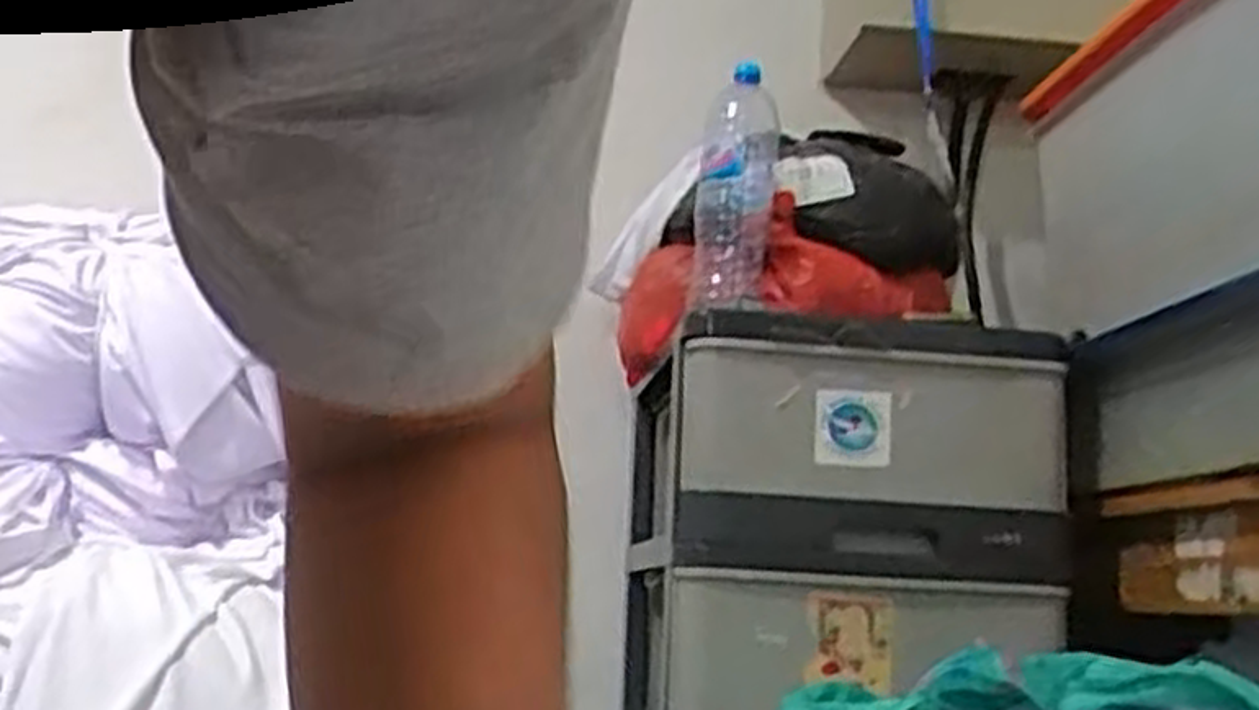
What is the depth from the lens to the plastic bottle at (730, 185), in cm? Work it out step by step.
Opposite edges: (748, 61), (722, 305)
True span across the view: about 27.6 cm
Span in pixels = sqrt((748 - 722)^2 + (305 - 61)^2) = 245 px
Focal length: about 1280 px
Distance from the camera = focal length * true span / span in pixels = 1280 * 27.6 / 245 = 144.2 cm
